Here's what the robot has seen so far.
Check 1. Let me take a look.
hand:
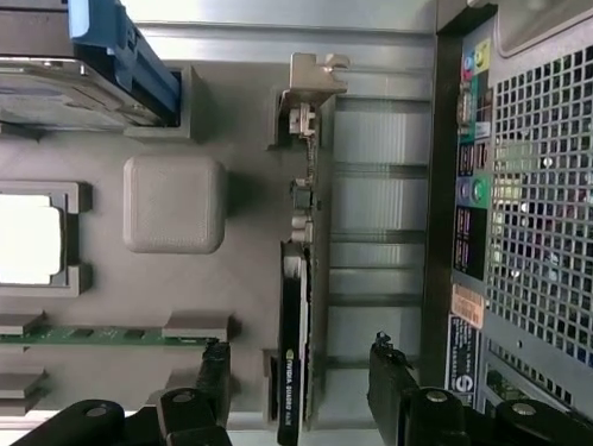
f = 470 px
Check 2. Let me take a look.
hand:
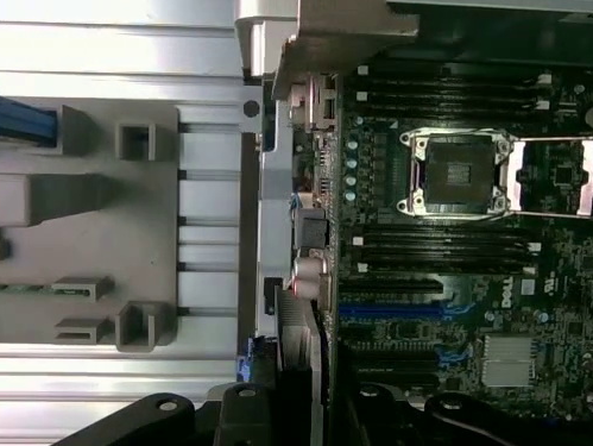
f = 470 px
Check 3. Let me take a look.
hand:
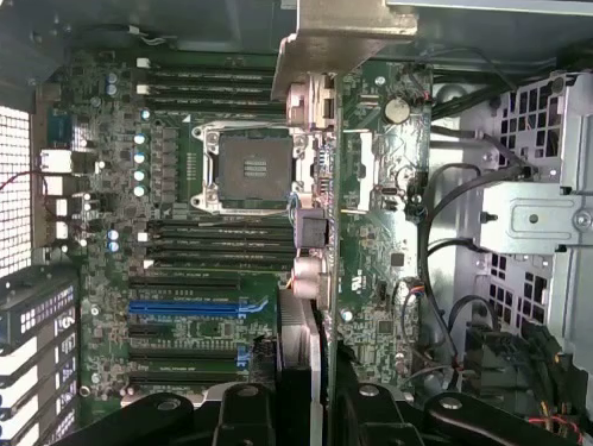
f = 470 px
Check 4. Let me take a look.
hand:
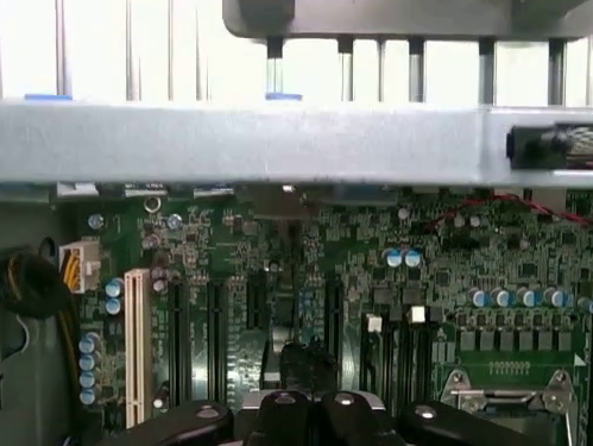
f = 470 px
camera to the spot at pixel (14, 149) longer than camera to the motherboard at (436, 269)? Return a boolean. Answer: False
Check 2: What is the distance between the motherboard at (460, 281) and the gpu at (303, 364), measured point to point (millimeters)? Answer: 305 mm.
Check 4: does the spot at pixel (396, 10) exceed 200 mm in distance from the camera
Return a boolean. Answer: True
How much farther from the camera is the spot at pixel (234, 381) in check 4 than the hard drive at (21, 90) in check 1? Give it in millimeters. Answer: 98 mm.
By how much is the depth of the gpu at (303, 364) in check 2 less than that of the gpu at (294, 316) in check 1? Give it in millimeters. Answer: 78 mm.
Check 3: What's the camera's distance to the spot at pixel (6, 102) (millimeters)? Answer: 291 mm.
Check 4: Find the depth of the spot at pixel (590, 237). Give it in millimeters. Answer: 252 mm.
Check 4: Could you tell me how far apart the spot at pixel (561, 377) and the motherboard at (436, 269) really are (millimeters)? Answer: 91 mm.
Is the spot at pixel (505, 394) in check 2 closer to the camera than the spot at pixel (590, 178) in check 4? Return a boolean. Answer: False
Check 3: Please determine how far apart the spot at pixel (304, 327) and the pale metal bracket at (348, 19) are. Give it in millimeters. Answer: 83 mm.
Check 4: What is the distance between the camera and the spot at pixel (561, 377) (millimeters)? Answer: 257 mm.
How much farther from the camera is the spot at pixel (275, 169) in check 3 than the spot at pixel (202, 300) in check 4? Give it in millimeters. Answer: 131 mm.
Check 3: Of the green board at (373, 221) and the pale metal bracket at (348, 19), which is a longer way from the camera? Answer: The green board.
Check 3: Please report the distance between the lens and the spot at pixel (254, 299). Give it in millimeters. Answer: 389 mm.
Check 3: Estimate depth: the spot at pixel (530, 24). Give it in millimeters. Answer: 260 mm.
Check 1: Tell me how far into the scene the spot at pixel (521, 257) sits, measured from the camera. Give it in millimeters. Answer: 206 mm.
